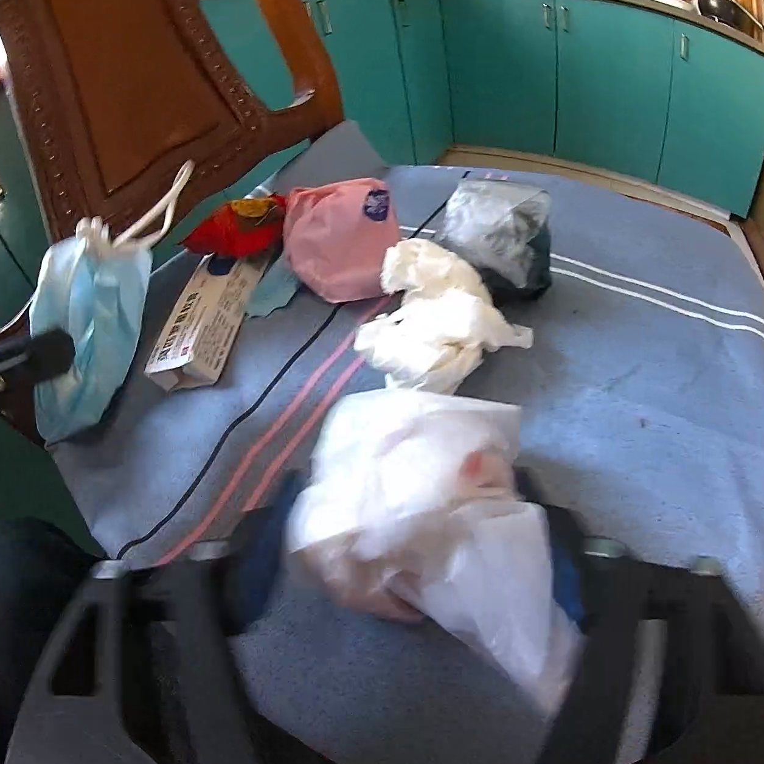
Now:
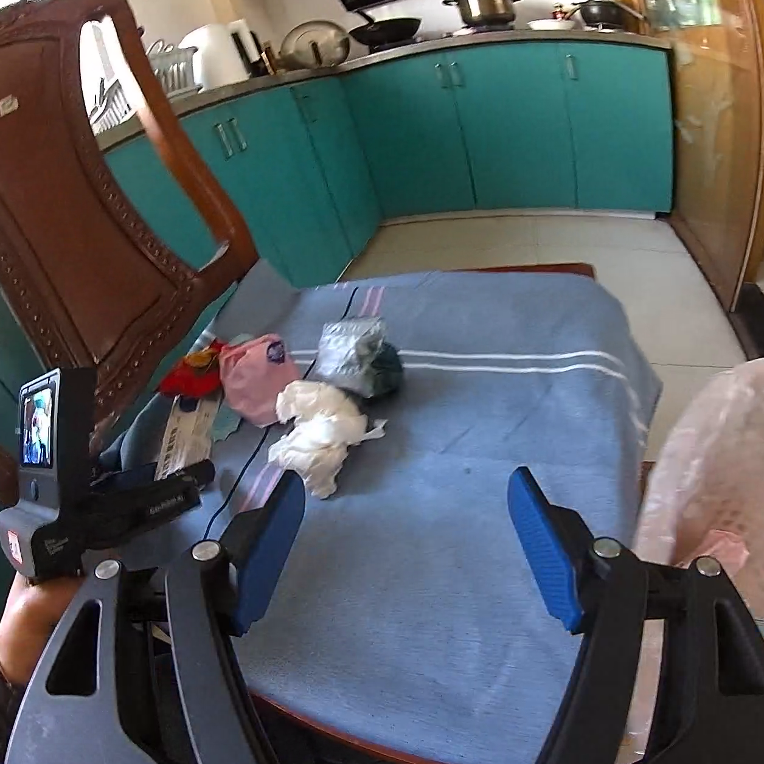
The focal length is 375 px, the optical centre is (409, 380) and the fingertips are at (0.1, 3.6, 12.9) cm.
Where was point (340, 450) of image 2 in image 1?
[475, 354]
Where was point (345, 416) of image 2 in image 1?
[486, 305]
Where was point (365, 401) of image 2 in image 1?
[505, 294]
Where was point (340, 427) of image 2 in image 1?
[485, 317]
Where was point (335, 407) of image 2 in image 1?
[471, 288]
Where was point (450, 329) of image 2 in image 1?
[595, 242]
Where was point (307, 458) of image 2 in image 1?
[429, 355]
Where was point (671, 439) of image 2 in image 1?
out of view
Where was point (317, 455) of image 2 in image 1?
[444, 354]
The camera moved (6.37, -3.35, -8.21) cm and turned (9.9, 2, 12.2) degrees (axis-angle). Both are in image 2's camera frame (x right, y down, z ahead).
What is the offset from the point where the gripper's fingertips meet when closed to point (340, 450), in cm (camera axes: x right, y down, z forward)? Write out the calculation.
In image 1: (475, 354)
Lens distortion: small
Corrected for the turn = (475, 354) rotated by (-9.9, -2, -12.2) degrees = (462, 407)
Shift in x = 462 - 340 = 122 px
Pixels from centre = 462 - 409 = 53 px
Depth = (focal length · move right - pixels from centre · move ahead) / shift = (375 · 6.37 - 53 · (-8.21)) / 122 = (2388.75 - (-435.13)) / 122 = 2823.88 / 122 = 23.1 cm
Right of the camera = (x - centre x) · depth / focal length = (340 - 409) · 23.1 / 375 = -4.3 cm
Down from the camera = (y - centre y) · depth / focal length = (450 - 380) · 23.1 / 375 = 4.3 cm
Offset = (right, down, depth) - fingertips = (-4.3, 4.3, 23.1) - (0.1, 3.6, 12.9) = (-4.4, 0.7, 10.2) cm
Would closing now pinch that exact spot? no
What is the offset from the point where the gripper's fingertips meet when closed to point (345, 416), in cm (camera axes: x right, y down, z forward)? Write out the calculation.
In image 1: (486, 305)
Lens distortion: small
Corrected for the turn = (486, 305) rotated by (-9.9, -2, -12.2) degrees = (461, 358)
Shift in x = 461 - 345 = 116 px
Pixels from centre = 461 - 409 = 52 px
Depth = (focal length · move right - pixels from centre · move ahead) / shift = (375 · 6.37 - 52 · (-8.21)) / 116 = (2388.75 - (-426.92)) / 116 = 2815.67 / 116 = 24.3 cm
Right of the camera = (x - centre x) · depth / focal length = (345 - 409) · 24.3 / 375 = -4.1 cm
Down from the camera = (y - centre y) · depth / focal length = (416 - 380) · 24.3 / 375 = 2.3 cm
Offset = (right, down, depth) - fingertips = (-4.1, 2.3, 24.3) - (0.1, 3.6, 12.9) = (-4.2, -1.3, 11.4) cm
Would closing now pinch that exact spot? no
